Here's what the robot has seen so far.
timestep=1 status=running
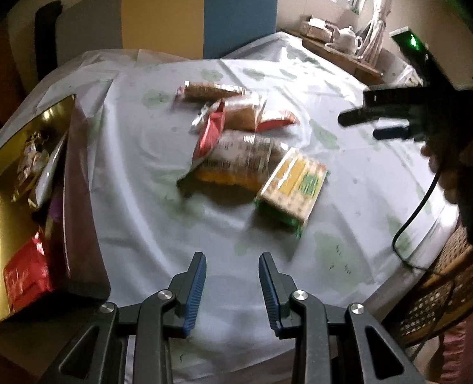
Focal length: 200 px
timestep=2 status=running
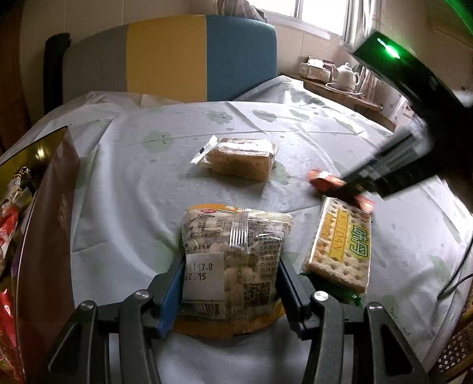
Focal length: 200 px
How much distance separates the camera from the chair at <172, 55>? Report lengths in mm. 688
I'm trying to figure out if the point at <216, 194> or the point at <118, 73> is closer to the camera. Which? point at <216, 194>
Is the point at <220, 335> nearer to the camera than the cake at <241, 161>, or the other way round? point at <220, 335>
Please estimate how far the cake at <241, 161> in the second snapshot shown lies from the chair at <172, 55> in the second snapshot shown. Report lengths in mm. 819
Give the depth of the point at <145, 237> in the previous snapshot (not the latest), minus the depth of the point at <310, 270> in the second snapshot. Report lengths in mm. 41
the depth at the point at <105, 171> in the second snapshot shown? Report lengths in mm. 175
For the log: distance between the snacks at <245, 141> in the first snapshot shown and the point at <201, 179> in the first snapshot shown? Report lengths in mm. 55
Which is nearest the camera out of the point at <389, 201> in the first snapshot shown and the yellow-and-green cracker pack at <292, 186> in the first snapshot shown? yellow-and-green cracker pack at <292, 186> in the first snapshot shown
